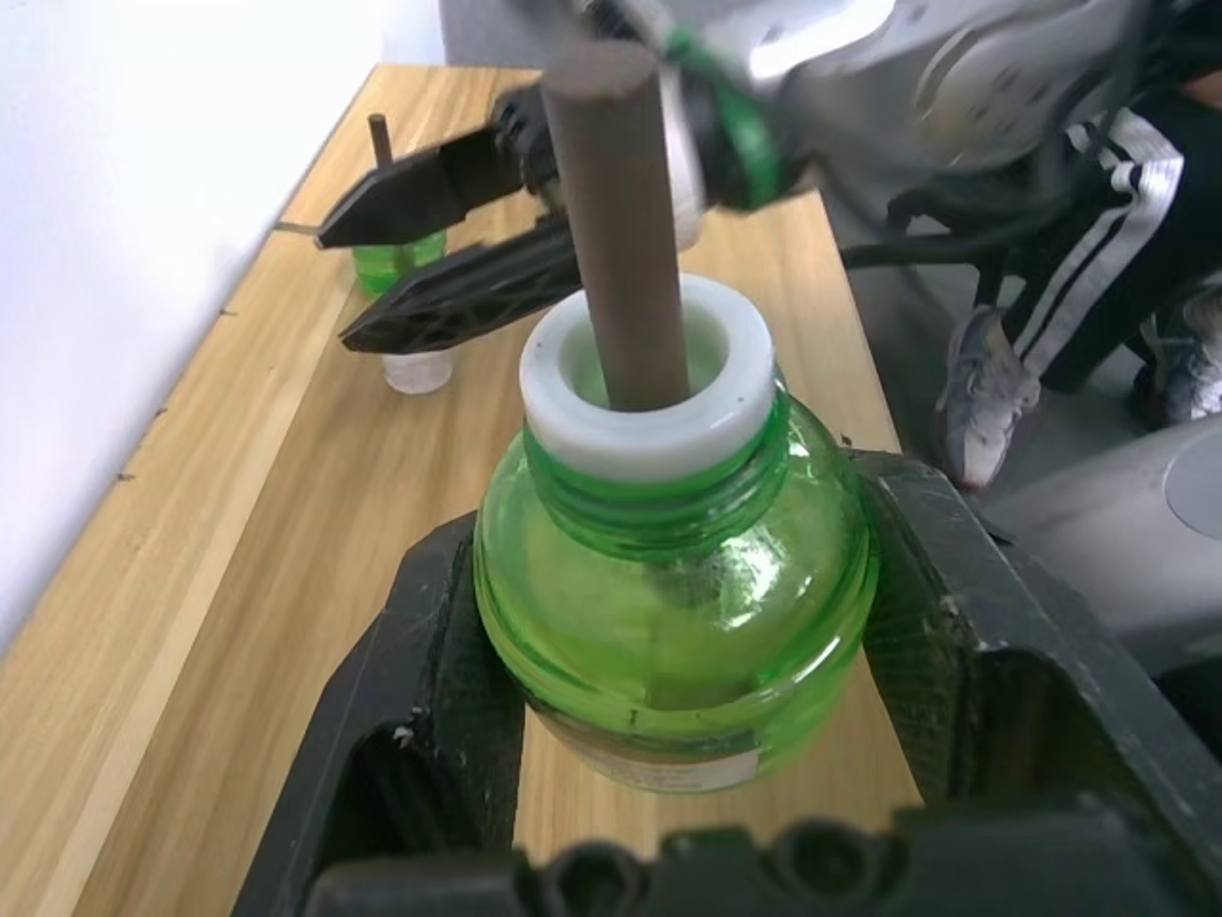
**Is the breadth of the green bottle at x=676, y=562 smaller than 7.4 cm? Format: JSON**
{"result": true}

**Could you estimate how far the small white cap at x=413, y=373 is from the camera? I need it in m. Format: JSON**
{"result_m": 0.330}

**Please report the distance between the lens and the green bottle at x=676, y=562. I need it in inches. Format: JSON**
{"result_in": 2.7}

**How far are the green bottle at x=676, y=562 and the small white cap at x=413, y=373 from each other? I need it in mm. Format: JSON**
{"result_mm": 281}

